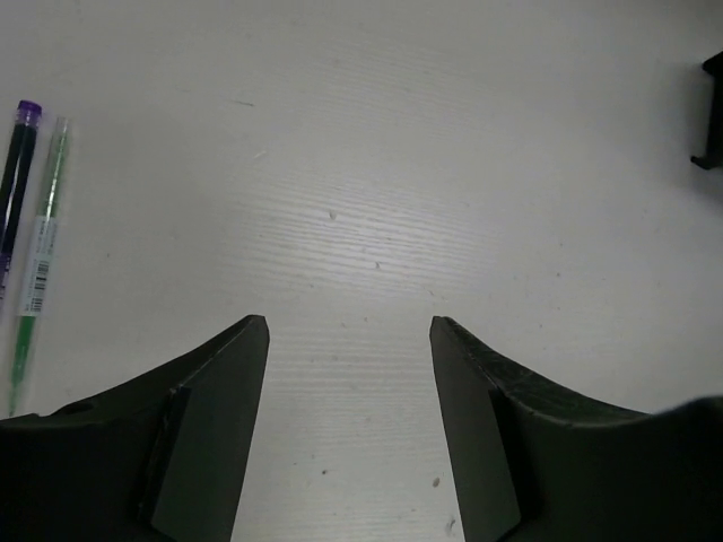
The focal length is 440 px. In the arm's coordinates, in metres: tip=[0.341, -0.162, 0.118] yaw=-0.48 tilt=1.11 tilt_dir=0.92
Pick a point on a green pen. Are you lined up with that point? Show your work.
Green pen: pixel (46, 226)
Going straight down, the gripper lands at: (291, 340)
Offset right in the picture ≈ -0.123 m
Offset up in the picture ≈ 0.053 m
Picture right, in the arm's axes = (cos(yaw), sin(yaw)) = (cos(-0.48), sin(-0.48)) = (0.887, -0.462)
Picture up, in the arm's axes = (-sin(yaw), cos(yaw)) = (0.462, 0.887)
Move = offset right × picture right + offset up × picture up = -0.123 × (0.887, -0.462) + 0.053 × (0.462, 0.887) = (-0.085, 0.104) m
Target = tip + move = (0.341, -0.162) + (-0.085, 0.104) = (0.256, -0.058) m
Length of the move = √((-0.085)² + 0.104²) = 0.134 m
Lined up (within 0.02 m)? 0.134 ≥ 0.02, so no
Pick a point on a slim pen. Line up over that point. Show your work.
Slim pen: pixel (28, 113)
Going straight down, the gripper lands at: (291, 340)
Offset right in the picture ≈ -0.136 m
Offset up in the picture ≈ 0.109 m
Picture right, in the arm's axes = (cos(yaw), sin(yaw)) = (cos(-0.48), sin(-0.48)) = (0.887, -0.462)
Picture up, in the arm's axes = (-sin(yaw), cos(yaw)) = (0.462, 0.887)
Move = offset right × picture right + offset up × picture up = -0.136 × (0.887, -0.462) + 0.109 × (0.462, 0.887) = (-0.070, 0.160) m
Target = tip + move = (0.341, -0.162) + (-0.070, 0.160) = (0.271, -0.002) m
Length of the move = √((-0.070)² + 0.160²) = 0.175 m
Already lined up (within 0.02 m)? 0.175 ≥ 0.02, so no
